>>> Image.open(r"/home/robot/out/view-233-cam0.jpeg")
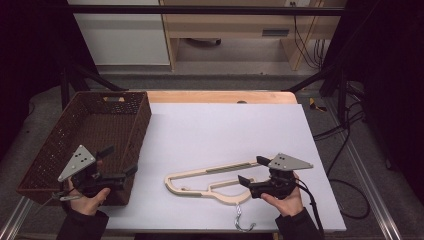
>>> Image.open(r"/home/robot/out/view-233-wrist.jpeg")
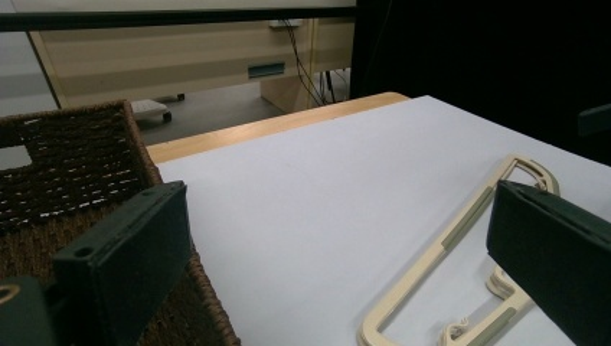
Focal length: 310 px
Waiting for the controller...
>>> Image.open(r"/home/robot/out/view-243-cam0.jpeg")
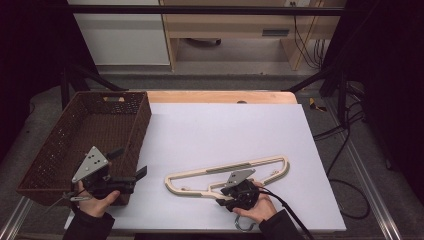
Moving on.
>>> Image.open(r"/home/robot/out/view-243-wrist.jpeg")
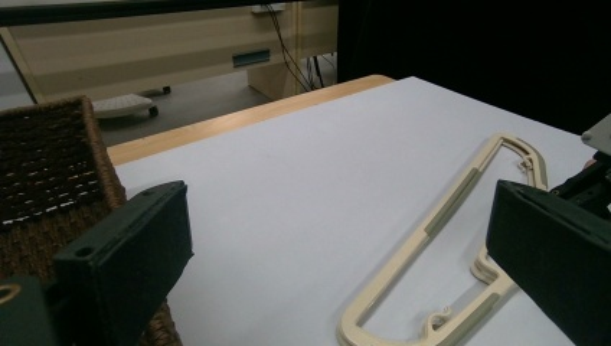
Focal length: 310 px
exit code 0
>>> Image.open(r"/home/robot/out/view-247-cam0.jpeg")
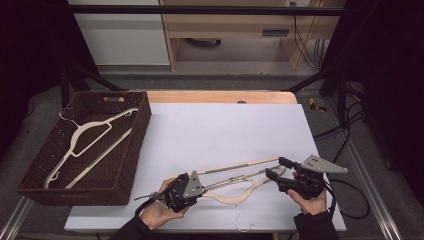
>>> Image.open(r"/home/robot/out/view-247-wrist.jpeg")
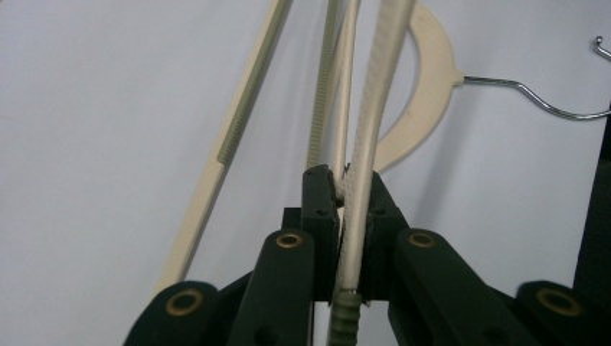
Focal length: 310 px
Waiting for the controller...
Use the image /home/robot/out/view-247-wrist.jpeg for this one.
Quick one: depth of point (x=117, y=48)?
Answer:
The distance from the camera to point (x=117, y=48) is 24.3 centimeters.
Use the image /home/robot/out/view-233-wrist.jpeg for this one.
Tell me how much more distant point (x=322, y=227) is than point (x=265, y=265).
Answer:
Seen from the camera, point (x=322, y=227) lies further off than point (x=265, y=265) by about 4.9 centimeters.
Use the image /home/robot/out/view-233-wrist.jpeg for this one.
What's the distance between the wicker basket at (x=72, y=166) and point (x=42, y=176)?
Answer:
The wicker basket at (x=72, y=166) and point (x=42, y=176) are 2.7 centimeters apart.
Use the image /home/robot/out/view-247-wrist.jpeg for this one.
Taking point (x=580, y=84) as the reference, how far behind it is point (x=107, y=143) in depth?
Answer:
The range offset of point (x=107, y=143) beyond point (x=580, y=84) is 5.3 centimeters.
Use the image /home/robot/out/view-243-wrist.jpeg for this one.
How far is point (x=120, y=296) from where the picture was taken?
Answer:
The range from the camera to point (x=120, y=296) is 6.1 centimeters.
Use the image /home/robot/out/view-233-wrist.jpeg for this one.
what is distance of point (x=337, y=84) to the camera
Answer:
Measured from the camera, point (x=337, y=84) is 222.4 centimeters away.
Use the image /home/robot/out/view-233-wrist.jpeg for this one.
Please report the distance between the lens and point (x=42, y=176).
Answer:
The scene depth at point (x=42, y=176) is 31.2 centimeters.
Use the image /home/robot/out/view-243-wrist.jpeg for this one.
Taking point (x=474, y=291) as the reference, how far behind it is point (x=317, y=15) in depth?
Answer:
Subtracting the depth of point (x=474, y=291) from that of point (x=317, y=15) gives 138.8 centimeters.
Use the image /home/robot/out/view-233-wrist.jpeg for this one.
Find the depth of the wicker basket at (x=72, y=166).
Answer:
The photo places the wicker basket at (x=72, y=166) at a depth of 32.3 centimeters.
